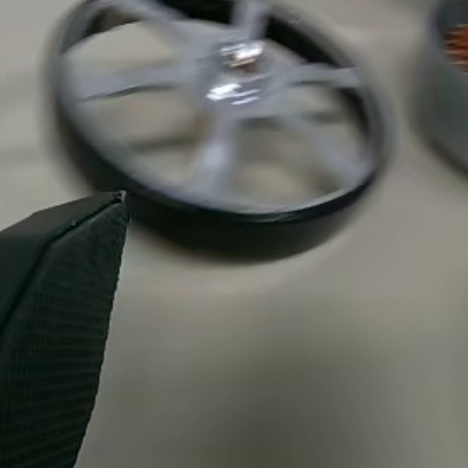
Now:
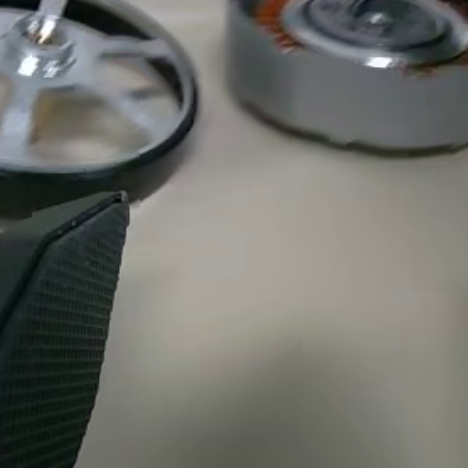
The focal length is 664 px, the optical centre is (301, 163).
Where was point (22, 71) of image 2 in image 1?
[218, 98]
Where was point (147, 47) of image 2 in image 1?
[340, 76]
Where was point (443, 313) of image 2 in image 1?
out of view
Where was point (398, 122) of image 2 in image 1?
out of view
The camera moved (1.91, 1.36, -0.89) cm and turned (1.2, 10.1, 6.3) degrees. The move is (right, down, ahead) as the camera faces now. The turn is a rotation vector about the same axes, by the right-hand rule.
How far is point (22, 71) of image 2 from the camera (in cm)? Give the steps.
In image 1: (218, 98)
Lens distortion: small
With the camera's turn undone = (218, 98) rotated by (-1.2, -10.1, -6.3) degrees = (89, 126)
Shift in x = 89 - 22 = 67 px
Pixels from centre = 89 - 301 = -212 px
Depth = (focal length * move right - pixels from centre * move ahead) / shift = (664 * 1.91 - (-212) * (-0.89)) / 67 = (1268.24 - 188.68) / 67 = 1079.56 / 67 = 16.1 cm
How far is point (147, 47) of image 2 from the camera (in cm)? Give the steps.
In image 1: (340, 76)
Lens distortion: small
With the camera's turn undone = (340, 76) rotated by (-1.2, -10.1, -6.3) degrees = (214, 92)
Shift in x = 214 - 147 = 67 px
Pixels from centre = 214 - 301 = -87 px
Depth = (focal length * move right - pixels from centre * move ahead) / shift = (664 * 1.91 - (-87) * (-0.89)) / 67 = (1268.24 - 77.43) / 67 = 1190.81 / 67 = 17.8 cm
